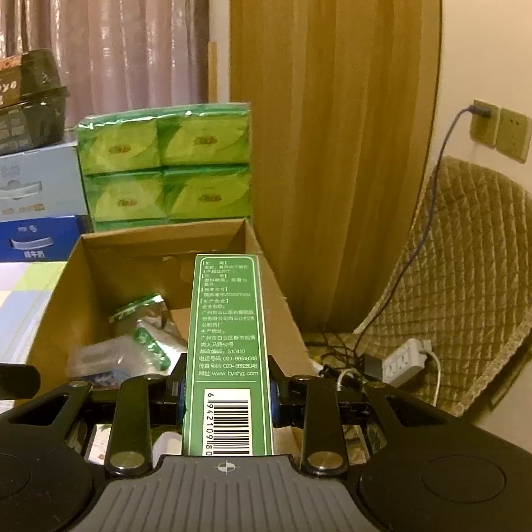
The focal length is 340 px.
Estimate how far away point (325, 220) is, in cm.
79.0
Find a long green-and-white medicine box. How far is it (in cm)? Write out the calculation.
Location: (227, 353)
Edge pixels: (188, 355), (267, 355)
Size in pixels = 267 - 188 = 79 px
Real size ≈ 2.7 cm
Distance from the camera = focal length × real size / size in pixels = 340 × 2.7 / 79 = 11.6 cm
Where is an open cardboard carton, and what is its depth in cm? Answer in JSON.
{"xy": [64, 313], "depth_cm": 31.6}
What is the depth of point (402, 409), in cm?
7.3
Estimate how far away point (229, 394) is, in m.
0.103
